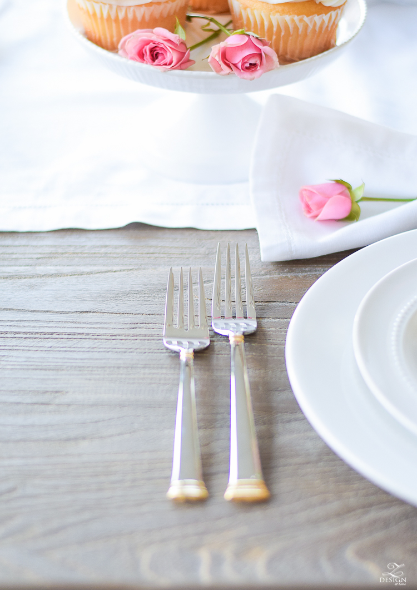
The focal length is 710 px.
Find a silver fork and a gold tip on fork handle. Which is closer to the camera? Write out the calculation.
Silver fork: pixel (239, 381), depth ≈ 37.5 cm
Gold tip on fork handle: pixel (247, 491), depth ≈ 33.1 cm
Compare the depths: 33.1 < 37.5
Closer to the camera: gold tip on fork handle
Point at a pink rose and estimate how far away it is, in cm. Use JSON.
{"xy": [156, 49], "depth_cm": 50.2}
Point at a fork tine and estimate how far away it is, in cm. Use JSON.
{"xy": [249, 288], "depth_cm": 44.1}
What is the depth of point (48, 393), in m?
0.386
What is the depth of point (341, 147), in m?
0.563
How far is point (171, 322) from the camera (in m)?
0.418
